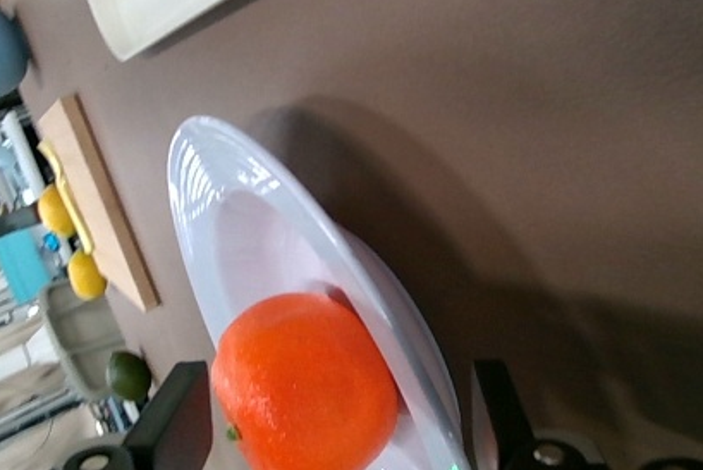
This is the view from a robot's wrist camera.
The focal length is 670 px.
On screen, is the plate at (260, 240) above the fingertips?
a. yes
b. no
a
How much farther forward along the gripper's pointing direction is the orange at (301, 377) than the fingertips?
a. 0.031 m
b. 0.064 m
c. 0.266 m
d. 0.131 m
b
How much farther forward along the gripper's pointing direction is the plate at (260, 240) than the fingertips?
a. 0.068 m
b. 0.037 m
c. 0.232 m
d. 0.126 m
d
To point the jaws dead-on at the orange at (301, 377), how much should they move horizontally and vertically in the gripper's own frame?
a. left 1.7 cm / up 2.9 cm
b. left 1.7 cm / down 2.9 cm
b
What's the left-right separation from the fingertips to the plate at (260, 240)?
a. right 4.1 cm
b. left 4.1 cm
b
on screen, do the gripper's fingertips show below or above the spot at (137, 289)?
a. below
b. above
a
